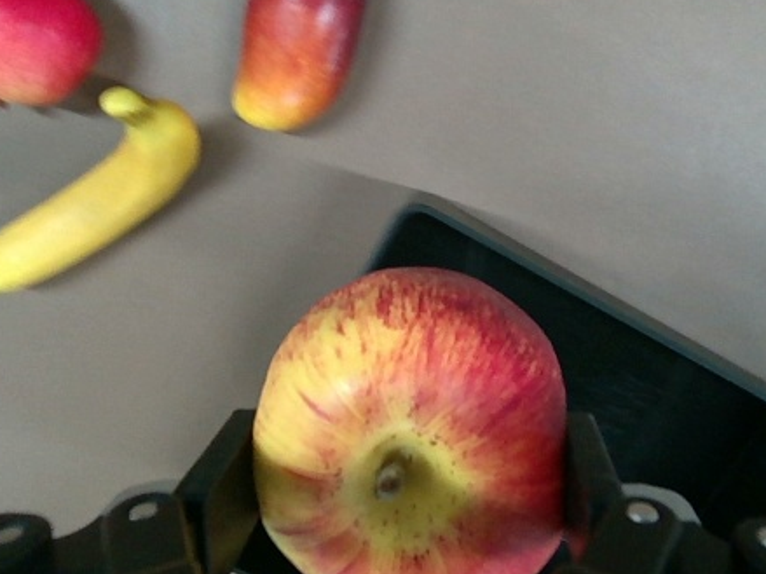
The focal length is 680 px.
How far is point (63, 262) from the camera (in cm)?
42.0
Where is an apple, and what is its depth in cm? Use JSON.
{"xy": [410, 438], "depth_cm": 13.4}
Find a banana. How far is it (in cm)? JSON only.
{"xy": [88, 206], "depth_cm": 40.7}
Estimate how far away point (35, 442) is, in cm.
47.7
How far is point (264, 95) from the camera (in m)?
0.384
